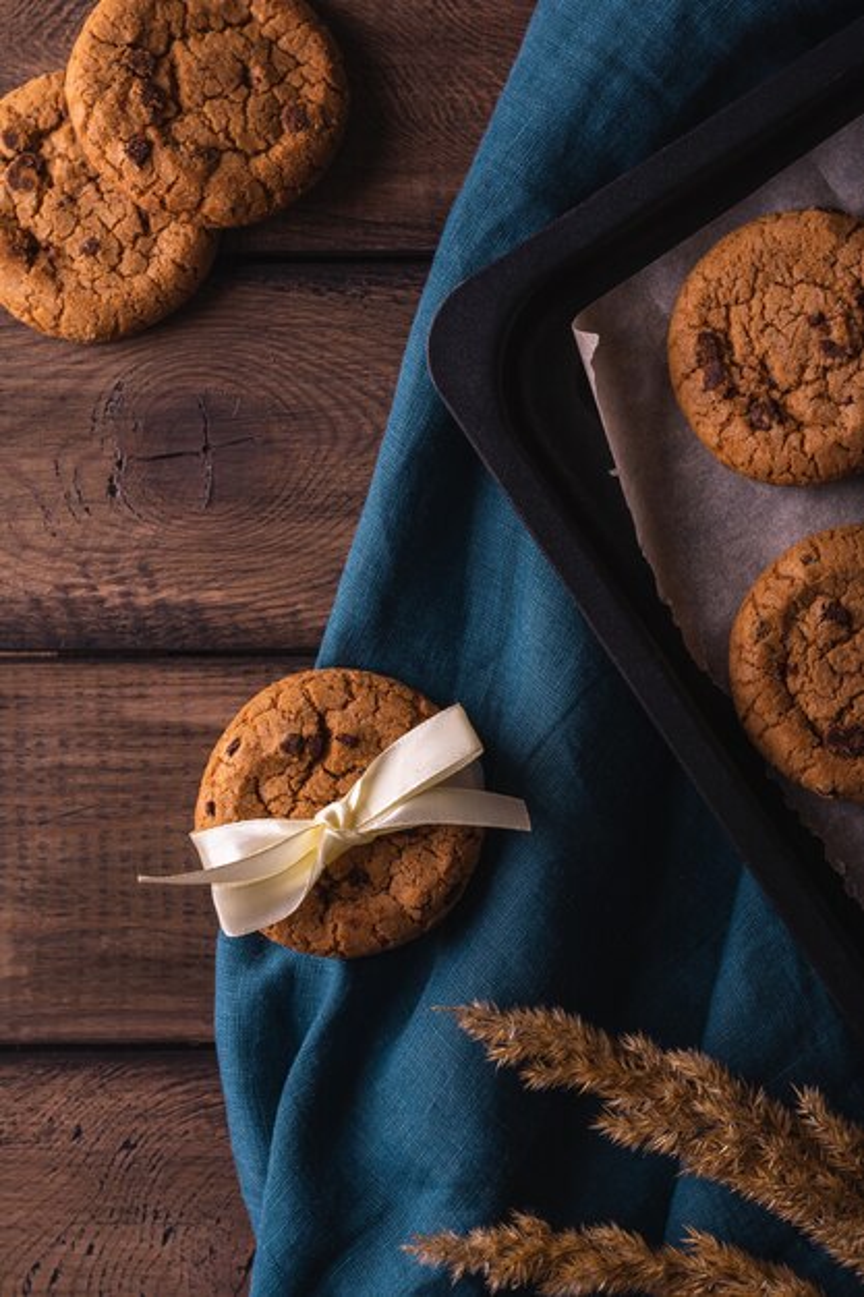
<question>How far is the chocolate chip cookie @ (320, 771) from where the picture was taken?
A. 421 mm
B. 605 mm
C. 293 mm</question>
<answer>B.</answer>
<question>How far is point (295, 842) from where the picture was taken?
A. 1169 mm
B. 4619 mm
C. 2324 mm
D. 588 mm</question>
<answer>D.</answer>
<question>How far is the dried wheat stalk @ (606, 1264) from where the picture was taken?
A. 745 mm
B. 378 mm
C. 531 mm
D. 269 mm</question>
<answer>C.</answer>
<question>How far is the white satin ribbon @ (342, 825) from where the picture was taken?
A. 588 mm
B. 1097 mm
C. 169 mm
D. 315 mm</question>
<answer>A.</answer>
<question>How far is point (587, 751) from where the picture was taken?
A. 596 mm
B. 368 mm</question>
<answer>A.</answer>
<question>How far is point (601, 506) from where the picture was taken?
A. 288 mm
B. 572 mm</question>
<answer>B.</answer>
